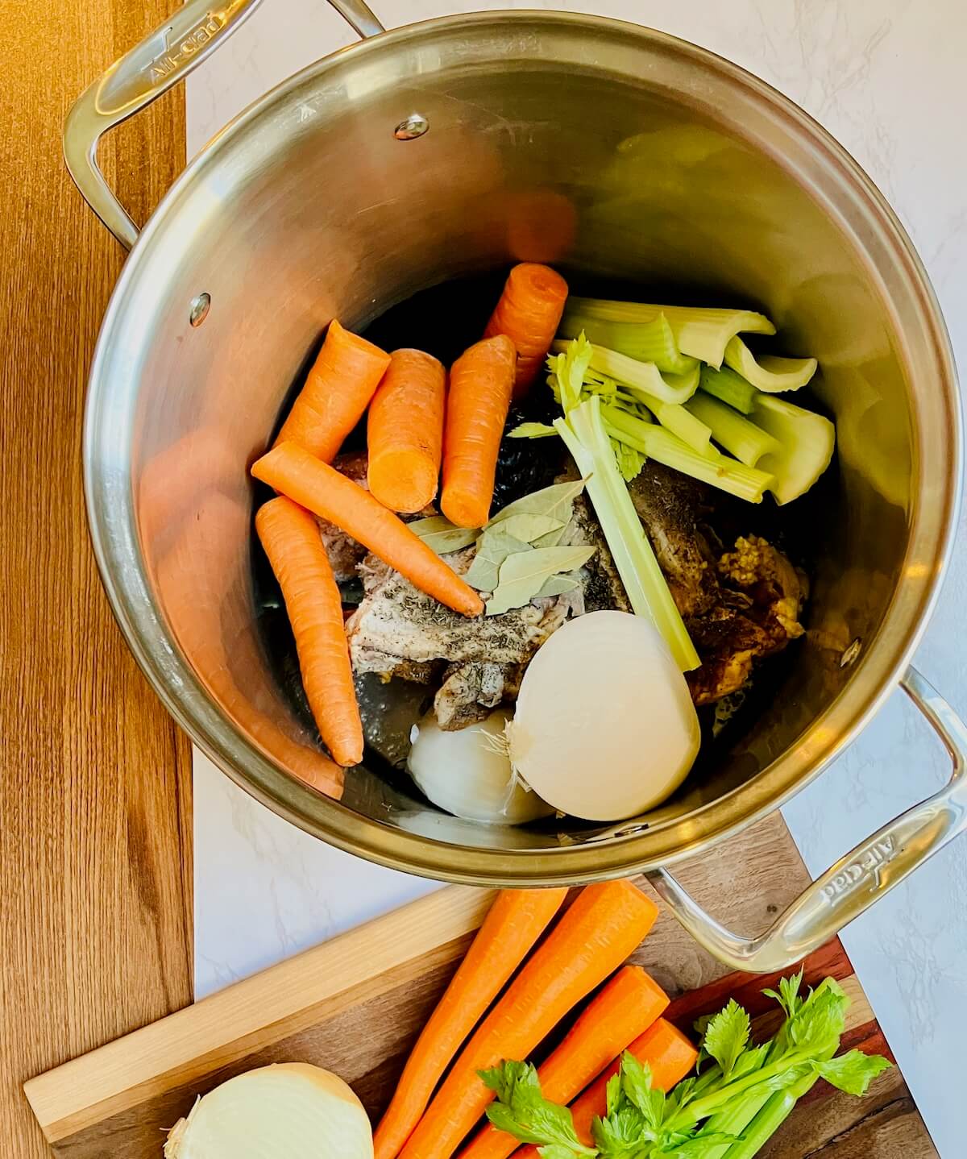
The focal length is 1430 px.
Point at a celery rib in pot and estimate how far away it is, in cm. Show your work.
Position in the image: (624, 529)
Edges: (573, 408), (684, 670)
Span in pixels = √((684 - 573)² + (670 - 408)²) = 285 px
Actual span ≈ 10.9 cm
Depth = focal length · actual span / span in pixels = 1430 · 10.9 / 285 = 54.7 cm
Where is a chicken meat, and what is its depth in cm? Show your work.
Position in the image: (464, 641)
Edges: (353, 664), (620, 585)
Span in pixels = √((620 - 353)² + (664 - 585)²) = 278 px
Actual span ≈ 10.6 cm
Depth = focal length · actual span / span in pixels = 1430 · 10.6 / 278 = 54.5 cm
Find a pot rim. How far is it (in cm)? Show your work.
Position in the image: (599, 851)
Edges: (181, 725), (946, 336)
Span in pixels = √((946 - 181)² + (725 - 336)²) = 858 px
Actual span ≈ 27.5 cm
Depth = focal length · actual span / span in pixels = 1430 · 27.5 / 858 = 45.8 cm
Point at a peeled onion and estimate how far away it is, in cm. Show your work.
Position in the image: (603, 719)
Edges: (599, 818), (610, 612)
Span in pixels = √((610 - 599)² + (818 - 612)²) = 206 px
Actual span ≈ 7.6 cm
Depth = focal length · actual span / span in pixels = 1430 · 7.6 / 206 = 52.8 cm
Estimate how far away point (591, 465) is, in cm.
54.8
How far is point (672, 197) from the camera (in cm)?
51.6
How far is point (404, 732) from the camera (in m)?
0.561
